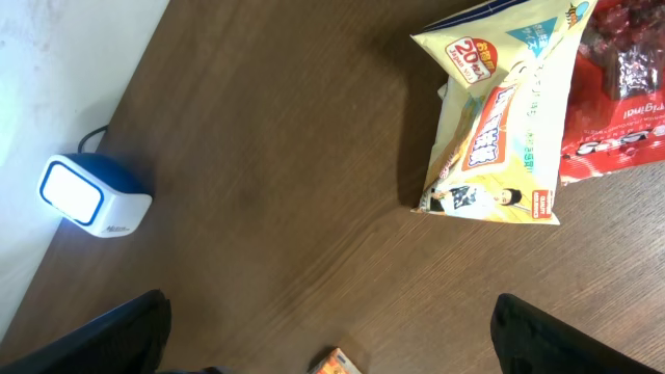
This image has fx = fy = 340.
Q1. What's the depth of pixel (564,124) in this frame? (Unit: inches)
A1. 11.5 in

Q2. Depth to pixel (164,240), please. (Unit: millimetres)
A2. 519 mm

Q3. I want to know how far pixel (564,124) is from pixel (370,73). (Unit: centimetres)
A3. 19.5 cm

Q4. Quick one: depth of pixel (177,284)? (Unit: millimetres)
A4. 518 mm

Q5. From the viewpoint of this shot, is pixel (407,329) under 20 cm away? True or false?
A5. false

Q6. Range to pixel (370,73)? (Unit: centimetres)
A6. 37.8 cm

